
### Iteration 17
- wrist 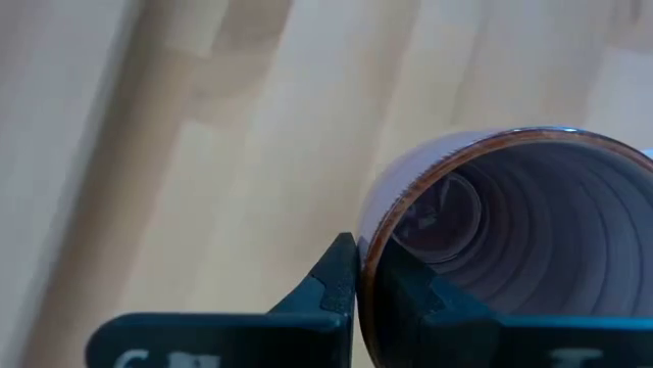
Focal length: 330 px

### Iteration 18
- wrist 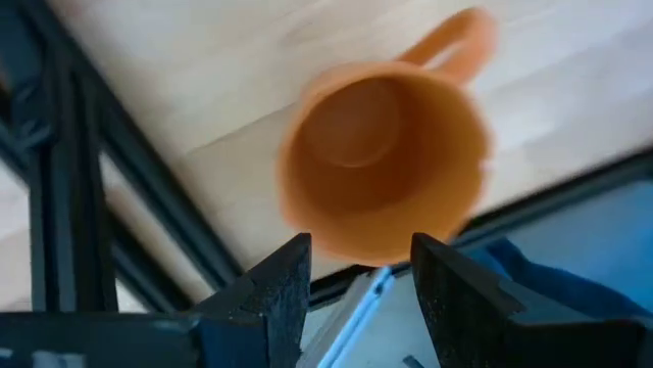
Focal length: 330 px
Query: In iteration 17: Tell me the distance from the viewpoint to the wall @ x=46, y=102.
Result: 20.2 centimetres
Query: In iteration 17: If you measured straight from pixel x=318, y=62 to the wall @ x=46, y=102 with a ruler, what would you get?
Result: 17.8 centimetres
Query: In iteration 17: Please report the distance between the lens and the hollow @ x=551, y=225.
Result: 12.5 centimetres
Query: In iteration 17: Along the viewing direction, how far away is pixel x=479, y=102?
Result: 24.7 centimetres
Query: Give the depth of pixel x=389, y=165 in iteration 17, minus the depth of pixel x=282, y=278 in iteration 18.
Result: 16.8 centimetres
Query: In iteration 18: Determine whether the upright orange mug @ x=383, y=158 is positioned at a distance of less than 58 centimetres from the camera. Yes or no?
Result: Yes
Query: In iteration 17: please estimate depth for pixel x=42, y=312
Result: 23.1 centimetres
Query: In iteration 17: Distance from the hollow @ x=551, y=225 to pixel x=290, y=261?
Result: 16.2 centimetres
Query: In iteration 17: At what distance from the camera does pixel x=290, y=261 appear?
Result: 23.5 centimetres
